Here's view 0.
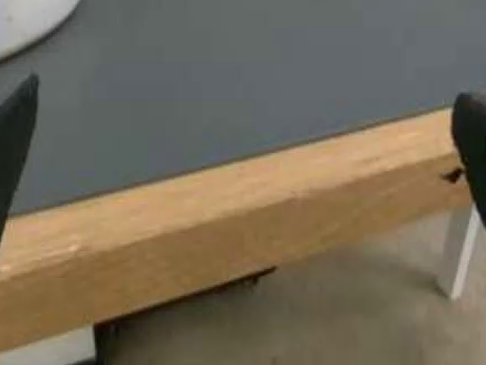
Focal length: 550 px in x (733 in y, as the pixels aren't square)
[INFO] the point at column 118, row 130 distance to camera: 22 cm
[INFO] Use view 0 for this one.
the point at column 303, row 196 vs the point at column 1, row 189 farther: The point at column 303, row 196
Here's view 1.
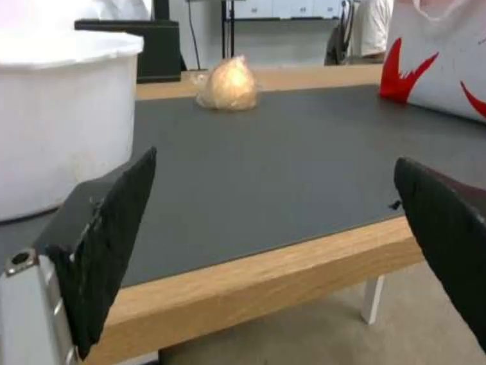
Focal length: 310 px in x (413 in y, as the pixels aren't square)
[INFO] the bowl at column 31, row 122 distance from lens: 22 cm
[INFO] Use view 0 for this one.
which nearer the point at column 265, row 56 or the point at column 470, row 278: The point at column 265, row 56
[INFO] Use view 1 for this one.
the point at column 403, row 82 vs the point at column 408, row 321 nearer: The point at column 403, row 82
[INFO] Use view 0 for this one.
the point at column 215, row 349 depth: 121 cm
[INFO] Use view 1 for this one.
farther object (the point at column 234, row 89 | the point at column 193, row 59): The point at column 193, row 59
